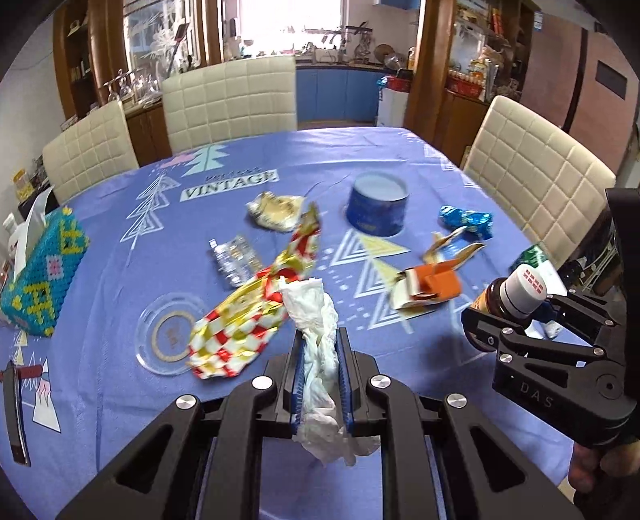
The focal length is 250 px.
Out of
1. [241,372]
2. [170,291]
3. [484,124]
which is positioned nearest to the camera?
[241,372]

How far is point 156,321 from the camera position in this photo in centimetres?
21.7

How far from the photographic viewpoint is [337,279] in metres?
0.259

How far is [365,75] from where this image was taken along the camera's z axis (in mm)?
2392

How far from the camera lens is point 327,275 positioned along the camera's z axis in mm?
262

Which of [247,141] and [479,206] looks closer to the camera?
[479,206]

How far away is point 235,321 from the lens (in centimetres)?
20.4

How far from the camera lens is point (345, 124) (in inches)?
110.48

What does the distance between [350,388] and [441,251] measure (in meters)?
0.261

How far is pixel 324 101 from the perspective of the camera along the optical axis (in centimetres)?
260.9

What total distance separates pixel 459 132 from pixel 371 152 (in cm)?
157.3

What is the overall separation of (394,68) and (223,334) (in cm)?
366.6

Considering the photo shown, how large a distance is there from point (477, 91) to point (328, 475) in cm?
210.8

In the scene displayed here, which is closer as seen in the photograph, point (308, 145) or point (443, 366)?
point (443, 366)

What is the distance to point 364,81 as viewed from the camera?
245.8 centimetres

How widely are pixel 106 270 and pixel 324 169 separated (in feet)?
1.274

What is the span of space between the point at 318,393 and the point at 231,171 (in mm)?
420

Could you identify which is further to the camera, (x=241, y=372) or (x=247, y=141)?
(x=247, y=141)

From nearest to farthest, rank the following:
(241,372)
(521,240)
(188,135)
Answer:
(241,372) → (521,240) → (188,135)

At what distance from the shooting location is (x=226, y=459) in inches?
1.60

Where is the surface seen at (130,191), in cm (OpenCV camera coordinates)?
(-39.9, -15.0, 39.8)

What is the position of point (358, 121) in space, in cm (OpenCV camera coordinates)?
(50.5, -182.3, 288.4)

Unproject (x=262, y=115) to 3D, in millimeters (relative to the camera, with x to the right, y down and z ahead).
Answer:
(-167, -421, 623)
